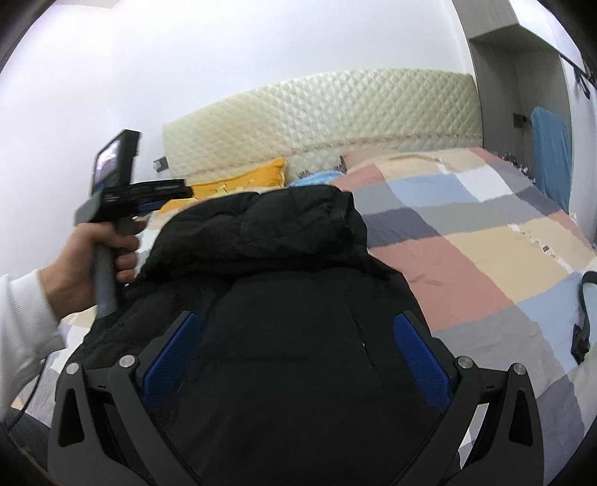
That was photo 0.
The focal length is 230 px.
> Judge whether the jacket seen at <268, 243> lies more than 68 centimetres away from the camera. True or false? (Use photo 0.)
false
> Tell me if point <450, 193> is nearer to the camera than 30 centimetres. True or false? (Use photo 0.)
false
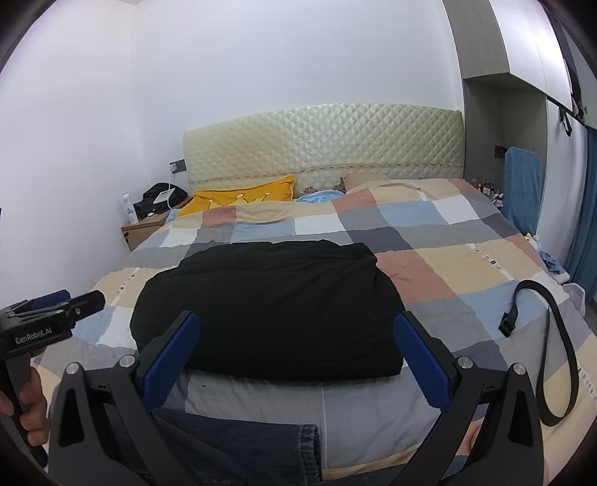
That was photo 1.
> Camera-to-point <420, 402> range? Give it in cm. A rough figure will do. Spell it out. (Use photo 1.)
twenty-seven centimetres
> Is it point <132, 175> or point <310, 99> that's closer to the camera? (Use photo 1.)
point <310, 99>
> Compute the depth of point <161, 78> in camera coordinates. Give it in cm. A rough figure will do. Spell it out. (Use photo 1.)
one hundred nine centimetres
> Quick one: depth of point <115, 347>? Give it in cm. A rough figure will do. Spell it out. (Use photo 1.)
forty-one centimetres
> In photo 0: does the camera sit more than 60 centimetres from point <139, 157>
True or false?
true
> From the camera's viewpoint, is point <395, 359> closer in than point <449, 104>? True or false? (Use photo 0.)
true
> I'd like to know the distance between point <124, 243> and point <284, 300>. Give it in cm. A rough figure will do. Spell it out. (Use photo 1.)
one hundred forty-nine centimetres
